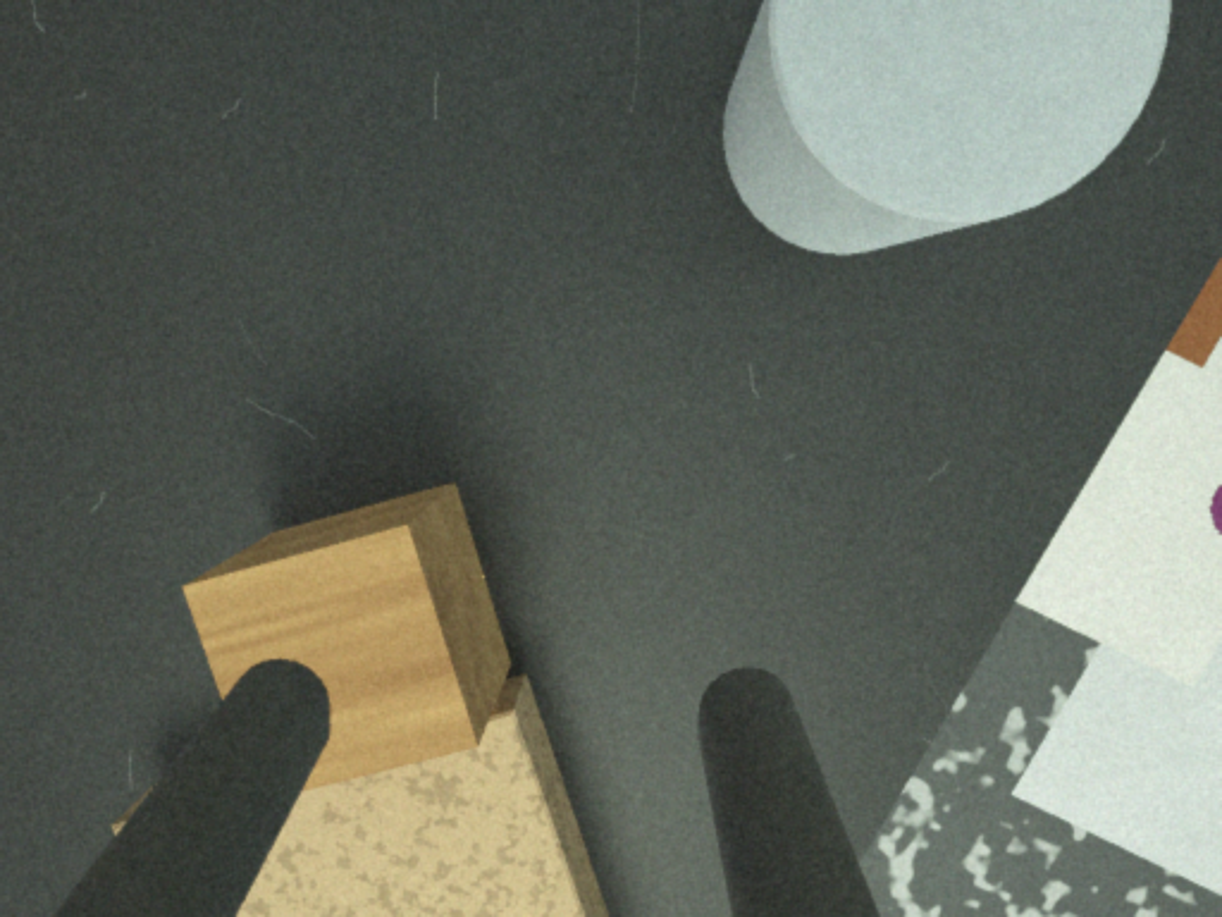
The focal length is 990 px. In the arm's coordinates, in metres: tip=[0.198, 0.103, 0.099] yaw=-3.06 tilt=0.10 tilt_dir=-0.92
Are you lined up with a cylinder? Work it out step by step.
Cylinder: at (929, 111)
Where the gripper would land: (571, 546)
Error right in the image ≈ 0.053 m
Error up in the image ≈ 0.082 m
Image right, in the arm's axes = (cos(yaw), sin(yaw)) = (cos(-3.06), sin(-3.06)) = (-0.997, -0.082)
Image up, in the arm's axes = (-sin(yaw), cos(yaw)) = (0.082, -0.997)
Move = error right · image right + error up · image up = 0.053 · (-0.997, -0.082) + 0.082 · (0.082, -0.997) = (-0.046, -0.086) m
New position = tip + move = (0.198, 0.103) + (-0.046, -0.086) = (0.152, 0.017) m
Length of the move = √((-0.046)² + (-0.086)²) = 0.098 m
Lined up (within 0.02 m)? 0.098 ≥ 0.02, so no
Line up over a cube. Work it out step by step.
Cube: at (366, 629)
Where the gripper would land: (571, 546)
Error right in the image ≈ -0.036 m
Error up in the image ≈ -0.007 m
Image right, in the arm's axes = (cos(yaw), sin(yaw)) = (cos(-3.06), sin(-3.06)) = (-0.997, -0.082)
Image up, in the arm's axes = (-sin(yaw), cos(yaw)) = (0.082, -0.997)
Move = error right · image right + error up · image up = -0.036 · (-0.997, -0.082) + (-0.007) · (0.082, -0.997) = (0.035, 0.010) m
New position = tip + move = (0.198, 0.103) + (0.035, 0.010) = (0.233, 0.113) m
Length of the move = √(0.035² + 0.010²) = 0.036 m
Lined up before moving (within 0.02 m)? 0.036 ≥ 0.02, so no
